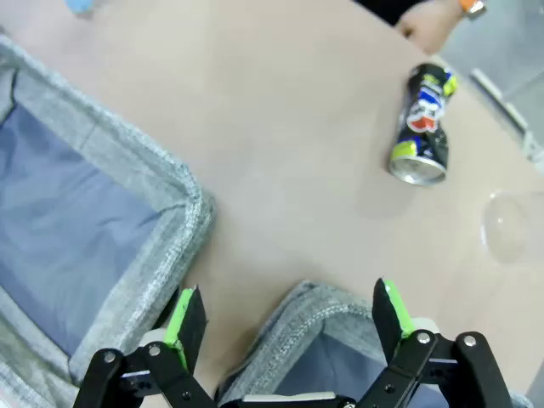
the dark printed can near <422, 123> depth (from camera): 23cm
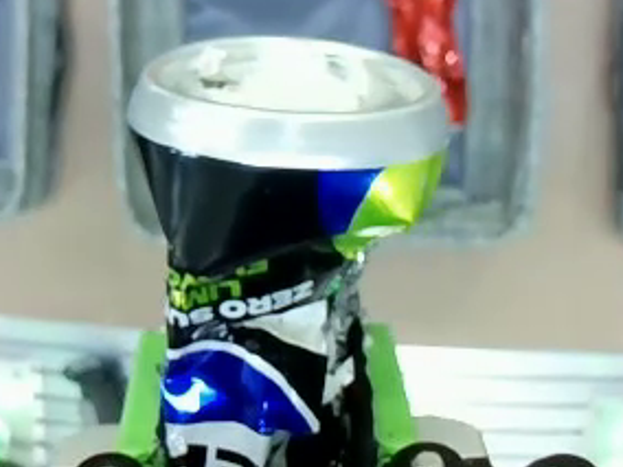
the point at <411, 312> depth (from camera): 63cm
